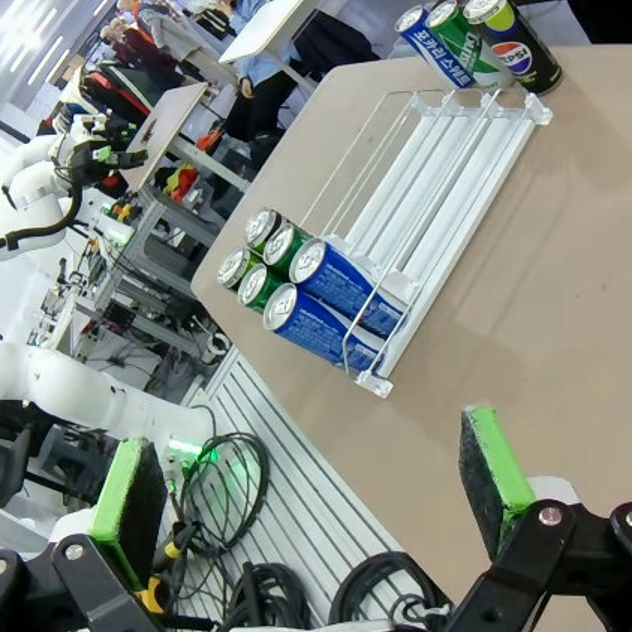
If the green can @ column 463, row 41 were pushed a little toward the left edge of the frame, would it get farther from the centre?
no
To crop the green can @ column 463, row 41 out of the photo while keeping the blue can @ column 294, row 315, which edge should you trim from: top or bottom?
top
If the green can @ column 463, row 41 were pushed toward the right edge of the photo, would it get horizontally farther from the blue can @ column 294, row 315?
yes
